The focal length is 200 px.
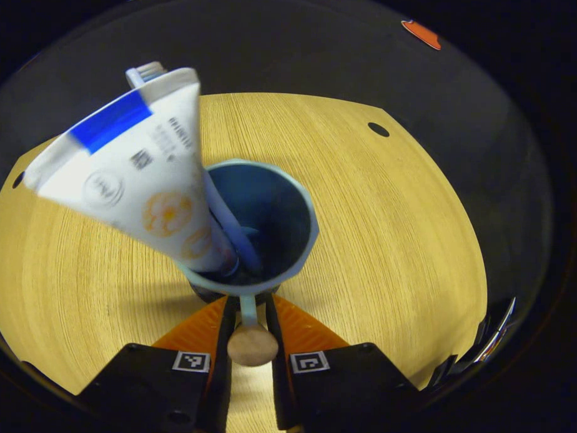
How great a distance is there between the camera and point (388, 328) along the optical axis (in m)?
0.203

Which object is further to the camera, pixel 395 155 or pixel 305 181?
pixel 395 155

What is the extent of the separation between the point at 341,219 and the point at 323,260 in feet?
0.220

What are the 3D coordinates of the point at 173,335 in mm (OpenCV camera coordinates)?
(-54, 69, 71)

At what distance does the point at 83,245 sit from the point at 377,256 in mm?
412

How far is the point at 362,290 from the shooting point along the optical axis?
21.6cm

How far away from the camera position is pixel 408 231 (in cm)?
28.2

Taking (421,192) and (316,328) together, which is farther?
(421,192)

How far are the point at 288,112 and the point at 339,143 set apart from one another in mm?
128

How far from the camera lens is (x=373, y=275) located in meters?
0.230

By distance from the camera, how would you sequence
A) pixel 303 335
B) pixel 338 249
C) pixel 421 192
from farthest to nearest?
pixel 421 192 > pixel 338 249 > pixel 303 335

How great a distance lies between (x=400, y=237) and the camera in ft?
0.896

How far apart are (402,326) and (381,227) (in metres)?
0.170

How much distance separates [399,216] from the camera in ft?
0.956

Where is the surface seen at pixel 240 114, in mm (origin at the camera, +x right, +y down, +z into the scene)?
(-82, -226, 331)

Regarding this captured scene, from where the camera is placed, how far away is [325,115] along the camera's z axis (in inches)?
15.07

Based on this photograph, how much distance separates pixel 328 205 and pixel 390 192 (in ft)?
0.464

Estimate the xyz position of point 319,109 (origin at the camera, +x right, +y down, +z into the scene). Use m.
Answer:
(0.082, -0.271, 0.390)

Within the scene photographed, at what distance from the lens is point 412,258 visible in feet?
0.855

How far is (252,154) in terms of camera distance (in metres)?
0.283

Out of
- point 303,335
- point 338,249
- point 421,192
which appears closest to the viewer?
point 303,335

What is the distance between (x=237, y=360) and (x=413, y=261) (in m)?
0.289

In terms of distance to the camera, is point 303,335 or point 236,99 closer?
point 303,335
